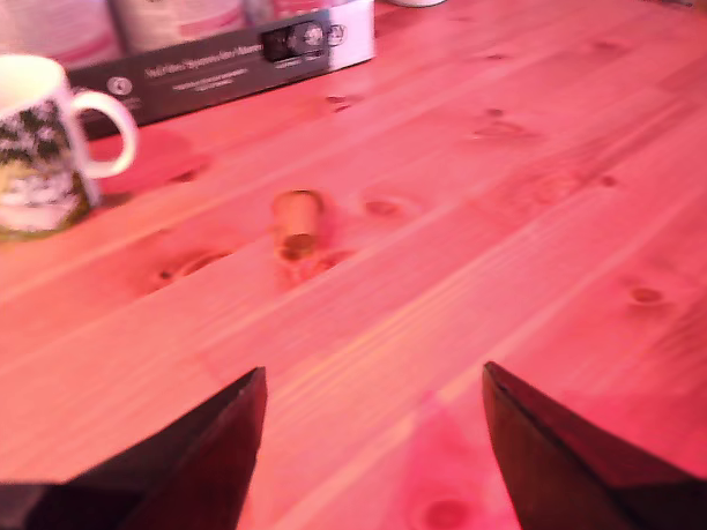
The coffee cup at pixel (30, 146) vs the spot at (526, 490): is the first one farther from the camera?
yes
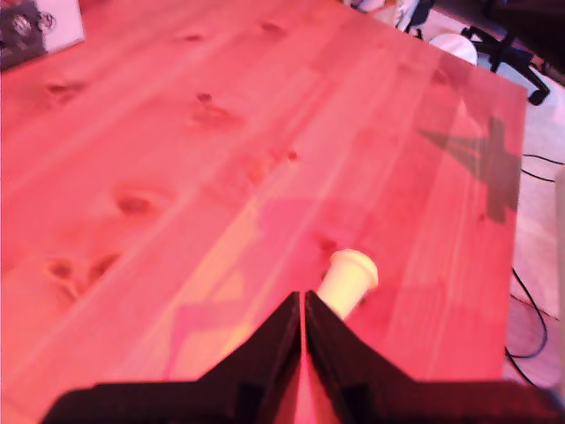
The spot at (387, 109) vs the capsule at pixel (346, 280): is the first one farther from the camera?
yes
